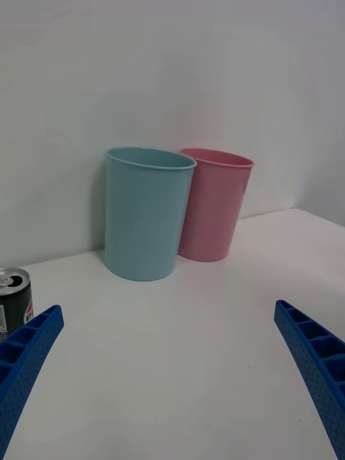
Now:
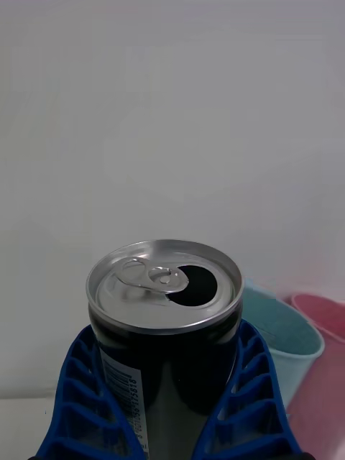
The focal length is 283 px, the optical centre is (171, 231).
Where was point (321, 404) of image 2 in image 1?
[213, 212]
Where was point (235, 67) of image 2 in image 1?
out of view
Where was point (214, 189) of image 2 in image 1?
[93, 57]
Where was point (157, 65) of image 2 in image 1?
out of view
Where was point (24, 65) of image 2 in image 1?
out of view
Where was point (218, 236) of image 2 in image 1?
[109, 102]
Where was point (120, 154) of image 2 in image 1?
out of view
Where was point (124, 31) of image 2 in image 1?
out of view
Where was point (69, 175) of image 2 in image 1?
out of view
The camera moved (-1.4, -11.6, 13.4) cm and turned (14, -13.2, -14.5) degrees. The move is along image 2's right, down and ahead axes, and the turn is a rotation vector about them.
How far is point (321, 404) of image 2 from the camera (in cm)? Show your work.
Same point in image 1: (213, 212)
Lens distortion: small
Without the rotation = (213, 212) rotated by (-14, 13.2, 14.5) degrees = (279, 303)
Shift in y = 303 - 404 = -101 px
Pixels from centre = 303 - 231 = 72 px
Depth = (focal length * move down - pixels from centre * move ahead) / shift = (283 * (-11.6) - 72 * 13.4) / (-101) = (-3282.8 - 964.8) / (-101) = -4247.6 / (-101) = 42.1 cm
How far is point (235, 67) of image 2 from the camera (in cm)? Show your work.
Same point in image 1: out of view, so can't triangulate
Depth ~ 35.1 cm
